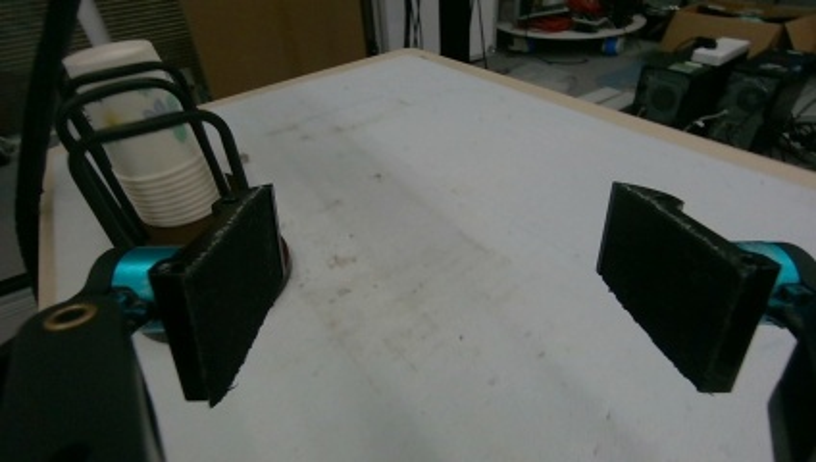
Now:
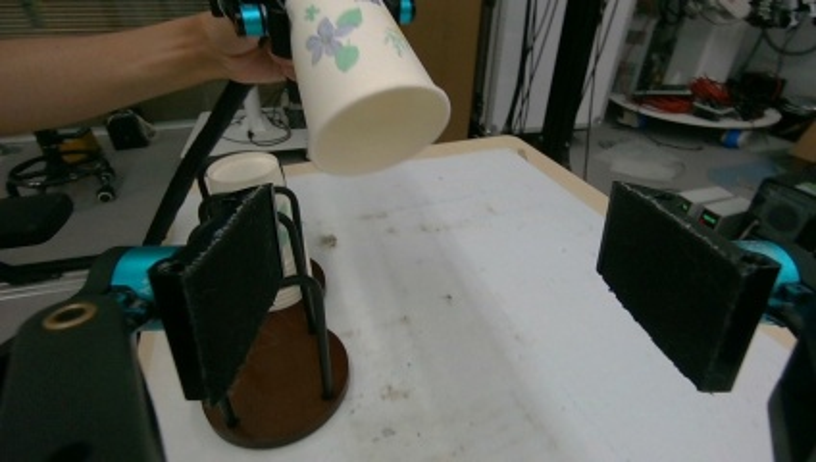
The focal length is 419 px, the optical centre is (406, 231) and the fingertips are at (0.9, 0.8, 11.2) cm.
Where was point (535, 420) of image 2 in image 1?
[486, 247]
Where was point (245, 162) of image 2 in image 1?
[108, 46]
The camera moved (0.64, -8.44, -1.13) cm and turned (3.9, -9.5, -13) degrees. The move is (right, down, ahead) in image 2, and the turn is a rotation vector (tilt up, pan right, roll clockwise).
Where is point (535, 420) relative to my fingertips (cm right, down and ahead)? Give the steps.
Same point in image 1: (486, 247)
Lens distortion: small
Without the rotation = (486, 247) rotated by (-3.9, 9.5, 13) degrees = (552, 304)
Shift in y = 304 − 420 = -116 px
Pixels from centre = 304 − 231 = 73 px
Depth = (focal length × move down − pixels from centre × move ahead) ÷ shift = (419 × (-8.44) − 73 × (-1.13)) ÷ (-116) = (-3536.36 − (-82.49)) ÷ (-116) = -3453.87 ÷ (-116) = 29.8 cm
Right of the camera = (x − centre x) × depth ÷ focal length = (535 − 406) × 29.8 ÷ 419 = 9.2 cm
Down from the camera = (y − centre y) × depth ÷ focal length = (420 − 231) × 29.8 ÷ 419 = 13.4 cm
Offset = (right, down, depth) − fingertips = (9.2, 13.4, 29.8) − (0.9, 0.8, 11.2) = (8.3, 12.6, 18.6) cm
Between the fingers? no
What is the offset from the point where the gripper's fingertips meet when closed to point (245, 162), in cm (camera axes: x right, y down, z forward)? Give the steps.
Same point in image 1: (108, 46)
Lens distortion: small
Without the rotation = (108, 46) rotated by (-3.9, 9.5, 13) degrees = (248, 46)
Shift in y = 46 − 162 = -116 px
Pixels from centre = 46 − 231 = -185 px
Depth = (focal length × move down − pixels from centre × move ahead) ÷ shift = (419 × (-8.44) − (-185) × (-1.13)) ÷ (-116) = (-3536.36 − 209.05) ÷ (-116) = -3745.41 ÷ (-116) = 32.3 cm
Right of the camera = (x − centre x) × depth ÷ focal length = (245 − 406) × 32.3 ÷ 419 = -12.4 cm
Down from the camera = (y − centre y) × depth ÷ focal length = (162 − 231) × 32.3 ÷ 419 = -5.3 cm
Offset = (right, down, depth) − fingertips = (-12.4, -5.3, 32.3) − (0.9, 0.8, 11.2) = (-13.3, -6.1, 21.1) cm
Between the fingers? no
